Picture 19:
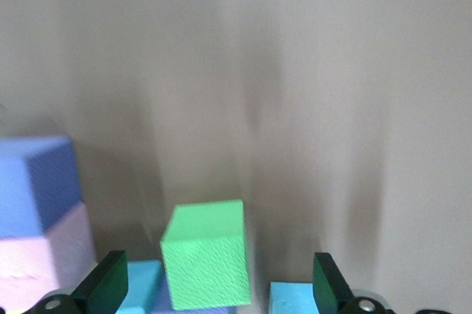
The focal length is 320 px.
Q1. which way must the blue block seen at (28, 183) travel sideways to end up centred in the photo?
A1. right

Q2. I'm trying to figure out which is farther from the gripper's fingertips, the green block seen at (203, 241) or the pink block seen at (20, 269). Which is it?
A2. the pink block

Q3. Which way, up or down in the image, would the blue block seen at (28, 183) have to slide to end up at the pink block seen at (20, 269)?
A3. down

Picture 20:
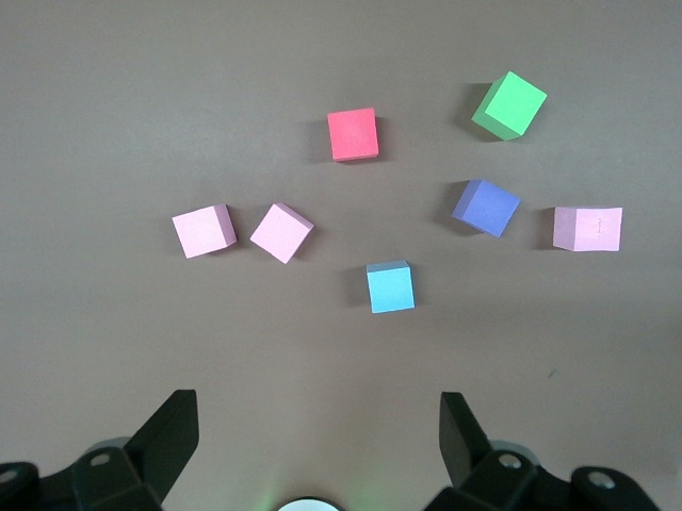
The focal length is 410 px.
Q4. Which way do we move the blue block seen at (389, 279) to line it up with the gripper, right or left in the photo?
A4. left

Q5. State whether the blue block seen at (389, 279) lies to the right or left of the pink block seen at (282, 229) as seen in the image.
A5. right

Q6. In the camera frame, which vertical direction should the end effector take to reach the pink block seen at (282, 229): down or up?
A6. up

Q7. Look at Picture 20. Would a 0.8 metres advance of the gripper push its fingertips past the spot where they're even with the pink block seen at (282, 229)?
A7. yes

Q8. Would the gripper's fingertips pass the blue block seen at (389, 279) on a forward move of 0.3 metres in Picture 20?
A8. no

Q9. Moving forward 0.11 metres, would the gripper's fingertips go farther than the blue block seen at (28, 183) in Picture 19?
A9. yes

